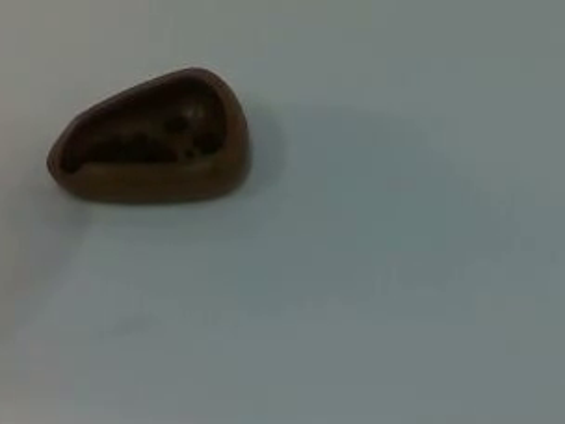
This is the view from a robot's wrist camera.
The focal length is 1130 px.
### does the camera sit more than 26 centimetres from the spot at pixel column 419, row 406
yes

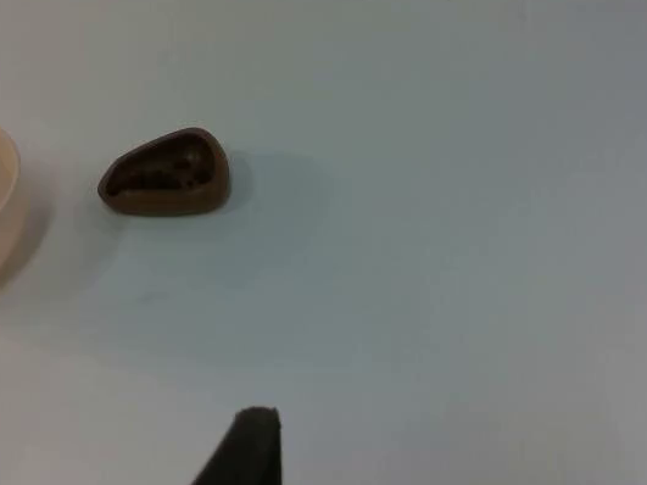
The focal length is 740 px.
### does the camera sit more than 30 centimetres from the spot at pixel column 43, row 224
yes

